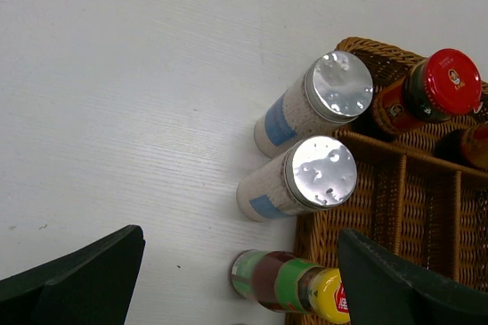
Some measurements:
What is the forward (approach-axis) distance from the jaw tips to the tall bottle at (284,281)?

0.03 m.

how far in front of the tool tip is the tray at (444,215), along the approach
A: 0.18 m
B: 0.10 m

A

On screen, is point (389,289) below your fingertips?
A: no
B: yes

B

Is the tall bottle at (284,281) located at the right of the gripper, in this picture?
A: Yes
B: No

A

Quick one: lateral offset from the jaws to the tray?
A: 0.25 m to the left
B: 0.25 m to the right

B

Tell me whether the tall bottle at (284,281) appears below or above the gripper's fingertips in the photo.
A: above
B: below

B

